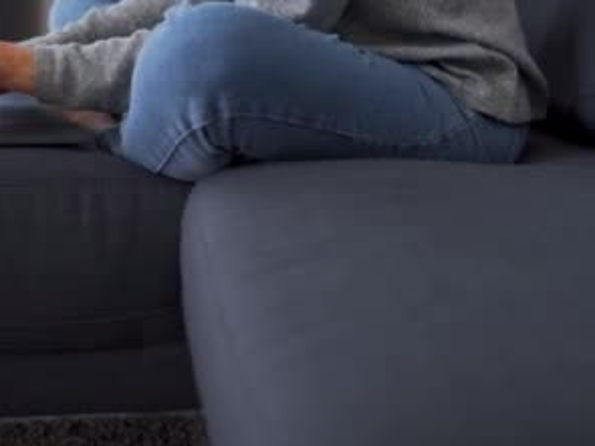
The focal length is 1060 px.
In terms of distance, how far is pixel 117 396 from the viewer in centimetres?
102

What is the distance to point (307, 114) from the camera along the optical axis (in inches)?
38.2

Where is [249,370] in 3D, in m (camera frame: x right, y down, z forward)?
(-0.03, 0.08, 0.60)

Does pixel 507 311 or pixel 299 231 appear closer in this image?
pixel 507 311

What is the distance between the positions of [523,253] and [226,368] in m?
0.21

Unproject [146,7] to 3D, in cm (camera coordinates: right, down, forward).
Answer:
(-20, -29, 141)

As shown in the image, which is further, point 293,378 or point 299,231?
point 299,231

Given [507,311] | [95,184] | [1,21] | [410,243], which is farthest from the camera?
[1,21]

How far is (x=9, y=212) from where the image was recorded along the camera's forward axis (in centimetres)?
96

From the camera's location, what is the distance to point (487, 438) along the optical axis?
1.61 ft

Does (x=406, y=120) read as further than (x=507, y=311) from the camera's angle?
Yes

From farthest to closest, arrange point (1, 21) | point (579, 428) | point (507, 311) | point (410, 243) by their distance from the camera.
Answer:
1. point (1, 21)
2. point (410, 243)
3. point (507, 311)
4. point (579, 428)

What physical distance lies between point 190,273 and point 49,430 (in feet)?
1.41

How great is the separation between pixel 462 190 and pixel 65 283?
1.23ft

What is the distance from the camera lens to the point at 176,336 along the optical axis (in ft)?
3.31

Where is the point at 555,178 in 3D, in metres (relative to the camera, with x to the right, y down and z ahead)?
(0.23, -0.04, 0.94)

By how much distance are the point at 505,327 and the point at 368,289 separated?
9cm

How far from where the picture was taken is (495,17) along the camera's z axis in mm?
1110

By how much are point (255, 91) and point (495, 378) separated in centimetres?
47

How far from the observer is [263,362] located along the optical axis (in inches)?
23.2

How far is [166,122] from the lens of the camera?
0.95 metres

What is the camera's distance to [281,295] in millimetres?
651

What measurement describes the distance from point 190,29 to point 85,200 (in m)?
0.18
